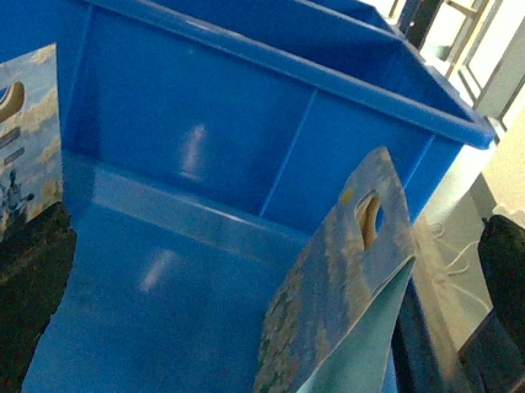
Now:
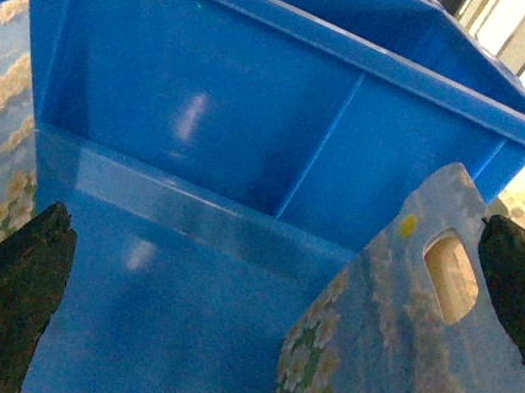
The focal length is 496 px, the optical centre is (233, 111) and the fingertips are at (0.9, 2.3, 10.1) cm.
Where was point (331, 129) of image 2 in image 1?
[295, 138]
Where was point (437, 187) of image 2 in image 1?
[366, 165]
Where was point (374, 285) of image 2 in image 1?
[326, 245]
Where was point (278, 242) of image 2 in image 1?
[262, 235]
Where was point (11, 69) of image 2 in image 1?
[44, 98]
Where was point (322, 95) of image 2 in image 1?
[287, 111]
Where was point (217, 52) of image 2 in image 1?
[204, 83]
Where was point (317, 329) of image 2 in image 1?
[289, 289]
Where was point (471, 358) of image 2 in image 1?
[375, 264]
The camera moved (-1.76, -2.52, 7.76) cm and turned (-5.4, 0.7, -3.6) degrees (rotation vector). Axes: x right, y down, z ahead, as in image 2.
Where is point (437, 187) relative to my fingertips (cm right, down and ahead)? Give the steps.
In image 1: (366, 165)
Lens distortion: small
Corrected for the turn = (366, 165) rotated by (5.4, -0.7, 3.6) degrees = (357, 126)
Shift in x = 357 − 437 = -80 px
Pixels from centre = 357 − 233 = 124 px
Depth = (focal length × move right − pixels from centre × move ahead) ÷ shift = (496 × (-1.76) − 124 × 7.76) ÷ (-80) = (-872.96 − 962.24) ÷ (-80) = -1835.2 ÷ (-80) = 22.9 cm
Right of the camera = (x − centre x) × depth ÷ focal length = (437 − 233) × 22.9 ÷ 496 = 9.4 cm
Down from the camera = (y − centre y) × depth ÷ focal length = (187 − 111) × 22.9 ÷ 496 = 3.5 cm
From the fingertips = (right, down, depth) − fingertips = (9.4, 3.5, 22.9) − (0.9, 2.3, 10.1) = (8.5, 1.2, 12.8) cm
If I closed now, would that point be between the fingertips? no
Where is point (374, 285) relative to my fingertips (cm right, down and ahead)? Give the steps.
In image 1: (326, 245)
Lens distortion: small
Corrected for the turn = (326, 245) rotated by (5.4, -0.7, 3.6) degrees = (311, 201)
Shift in y = 201 − 285 = -84 px
Pixels from centre = 201 − 111 = 90 px
Depth = (focal length × move down − pixels from centre × move ahead) ÷ shift = (496 × (-2.52) − 90 × 7.76) ÷ (-84) = (-1249.92 − 698.4) ÷ (-84) = -1948.32 ÷ (-84) = 23.2 cm
Right of the camera = (x − centre x) × depth ÷ focal length = (374 − 233) × 23.2 ÷ 496 = 6.6 cm
Down from the camera = (y − centre y) × depth ÷ focal length = (285 − 111) × 23.2 ÷ 496 = 8.1 cm
From the fingertips = (right, down, depth) − fingertips = (6.6, 8.1, 23.2) − (0.9, 2.3, 10.1) = (5.7, 5.8, 13.1) cm
If I closed now, would that point be between the fingertips? no
